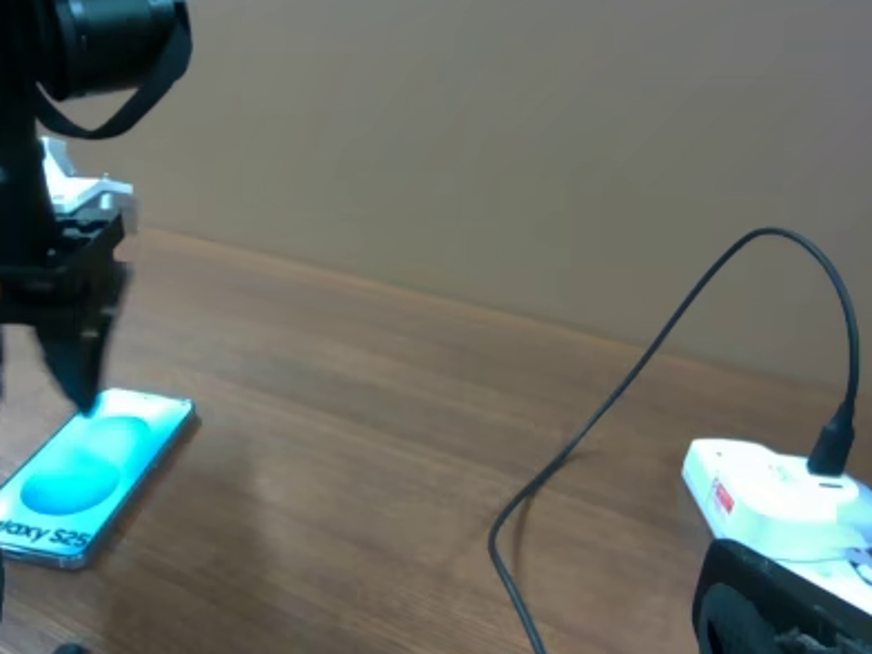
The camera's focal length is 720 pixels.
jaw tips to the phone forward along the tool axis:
216 mm
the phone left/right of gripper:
Left
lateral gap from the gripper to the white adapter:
206 mm to the right
